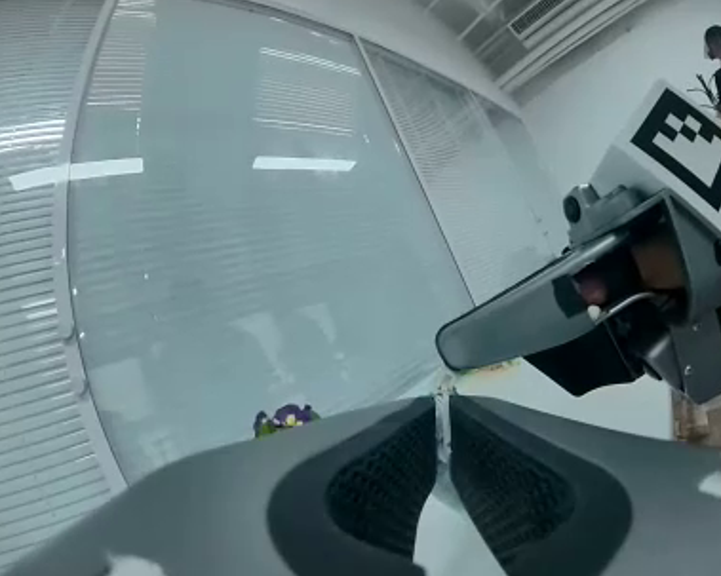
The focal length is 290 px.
* **sensor-to-spot at pixel (480, 229) distance:** 120 cm
* **sensor-to-spot at pixel (645, 187) distance:** 8 cm
* **depth of the spot at pixel (548, 364):** 15 cm
* **far object the spot at pixel (196, 221) vs the spot at pixel (573, 120):** the spot at pixel (573, 120)
* **the spot at pixel (602, 139) depth:** 185 cm
* **range to the spot at pixel (596, 78):** 172 cm
